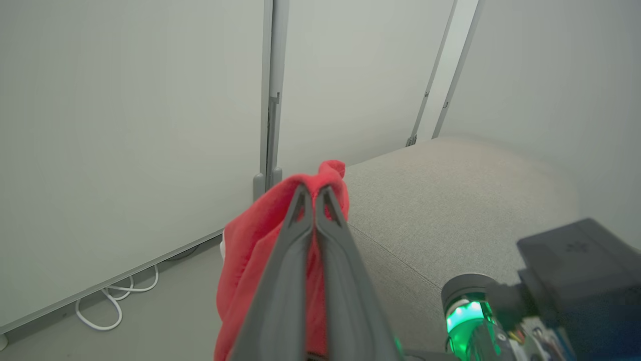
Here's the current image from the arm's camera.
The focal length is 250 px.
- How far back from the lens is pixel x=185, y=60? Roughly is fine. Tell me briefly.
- Pixel x=185, y=60 is at a depth of 53 centimetres.
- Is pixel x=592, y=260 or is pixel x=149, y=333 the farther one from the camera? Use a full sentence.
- Depth comparison of pixel x=592, y=260 and pixel x=149, y=333: the farther is pixel x=149, y=333.
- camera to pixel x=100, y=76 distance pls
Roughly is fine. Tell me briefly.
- Pixel x=100, y=76 is at a depth of 43 centimetres.
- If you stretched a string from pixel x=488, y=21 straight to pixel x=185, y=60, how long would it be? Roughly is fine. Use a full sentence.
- The direct distance between pixel x=488, y=21 and pixel x=185, y=60 works out to 137 centimetres.
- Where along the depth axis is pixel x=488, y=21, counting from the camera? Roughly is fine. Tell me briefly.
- The camera sees pixel x=488, y=21 at a depth of 115 centimetres.
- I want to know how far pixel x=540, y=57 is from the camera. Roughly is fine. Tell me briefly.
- Pixel x=540, y=57 has a depth from the camera of 103 centimetres.
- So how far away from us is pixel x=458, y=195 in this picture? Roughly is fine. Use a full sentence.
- As far as I can tell, pixel x=458, y=195 is 58 centimetres from the camera.
